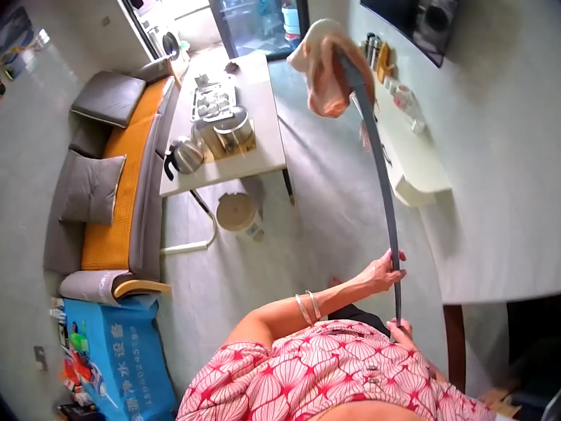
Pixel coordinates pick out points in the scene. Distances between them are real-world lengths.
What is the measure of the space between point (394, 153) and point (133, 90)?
223.0 cm

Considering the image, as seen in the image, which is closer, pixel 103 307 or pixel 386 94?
pixel 103 307

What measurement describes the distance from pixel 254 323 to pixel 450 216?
104.4 centimetres

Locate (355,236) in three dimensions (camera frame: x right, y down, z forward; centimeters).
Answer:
(44.3, 15.4, 125.7)

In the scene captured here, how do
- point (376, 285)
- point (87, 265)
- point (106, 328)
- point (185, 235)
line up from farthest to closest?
point (185, 235), point (87, 265), point (106, 328), point (376, 285)

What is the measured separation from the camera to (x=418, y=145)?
3.178ft

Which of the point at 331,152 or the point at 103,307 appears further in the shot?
the point at 331,152

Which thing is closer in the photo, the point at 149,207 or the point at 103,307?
the point at 103,307

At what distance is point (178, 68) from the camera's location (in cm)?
218.9

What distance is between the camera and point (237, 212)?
1251 mm

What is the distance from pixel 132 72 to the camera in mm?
1557

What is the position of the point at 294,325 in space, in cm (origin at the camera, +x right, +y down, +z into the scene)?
(2.2, 19.8, 34.8)

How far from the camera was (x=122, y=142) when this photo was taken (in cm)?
137.0

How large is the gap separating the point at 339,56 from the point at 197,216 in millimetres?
1467

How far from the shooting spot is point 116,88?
1.572 m

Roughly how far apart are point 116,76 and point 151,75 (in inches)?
23.87

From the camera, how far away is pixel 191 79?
1248 millimetres

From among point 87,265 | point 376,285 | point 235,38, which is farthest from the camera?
point 235,38

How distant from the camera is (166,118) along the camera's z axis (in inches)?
60.75

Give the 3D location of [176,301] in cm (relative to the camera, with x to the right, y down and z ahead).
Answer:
(-69.0, 59.6, 126.7)

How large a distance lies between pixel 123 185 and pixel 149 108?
2.305 feet

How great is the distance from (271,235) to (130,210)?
35.58 inches

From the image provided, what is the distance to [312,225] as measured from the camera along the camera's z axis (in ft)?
4.421
